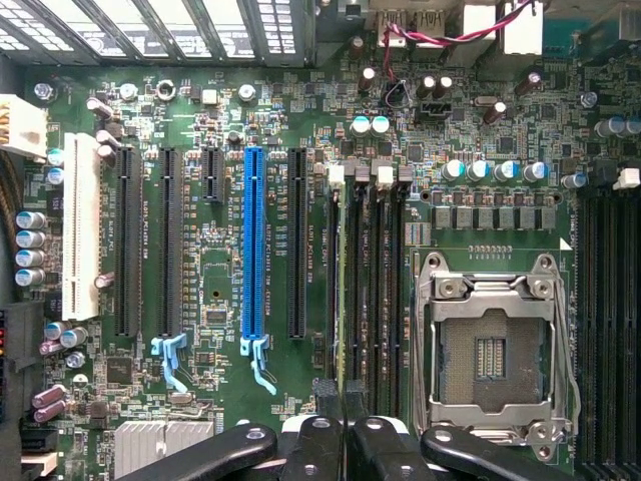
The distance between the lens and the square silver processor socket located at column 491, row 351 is 8 inches.
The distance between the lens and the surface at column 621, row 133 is 8 inches.
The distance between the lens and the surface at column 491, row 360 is 8 inches.
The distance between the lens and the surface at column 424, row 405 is 8 inches.
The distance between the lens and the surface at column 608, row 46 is 7 inches.
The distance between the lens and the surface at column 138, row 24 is 6 inches.
